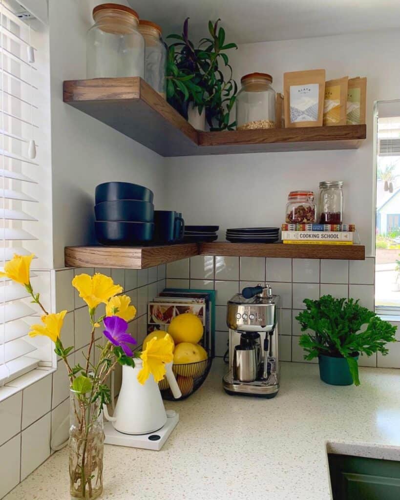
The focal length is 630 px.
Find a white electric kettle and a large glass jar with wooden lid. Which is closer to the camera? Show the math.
White electric kettle: pixel (141, 402), depth ≈ 150.9 cm
Large glass jar with wooden lid: pixel (154, 56), depth ≈ 172.5 cm
Compare the depths: 150.9 < 172.5
Answer: white electric kettle
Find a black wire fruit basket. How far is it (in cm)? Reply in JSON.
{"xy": [187, 378], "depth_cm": 175.5}
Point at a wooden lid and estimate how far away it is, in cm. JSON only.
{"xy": [115, 8], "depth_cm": 152.1}
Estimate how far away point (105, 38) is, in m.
1.55
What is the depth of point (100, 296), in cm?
126.7
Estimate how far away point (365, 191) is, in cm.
207.1
